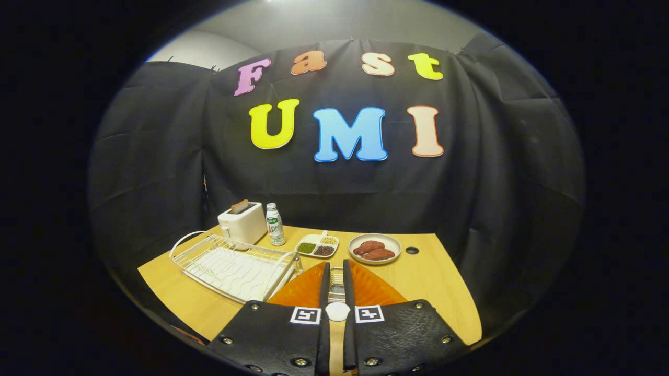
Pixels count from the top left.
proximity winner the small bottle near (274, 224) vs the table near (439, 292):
table
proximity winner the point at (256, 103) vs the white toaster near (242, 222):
white toaster near (242, 222)
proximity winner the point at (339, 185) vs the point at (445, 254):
point at (445, 254)
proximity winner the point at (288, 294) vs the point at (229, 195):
point at (288, 294)
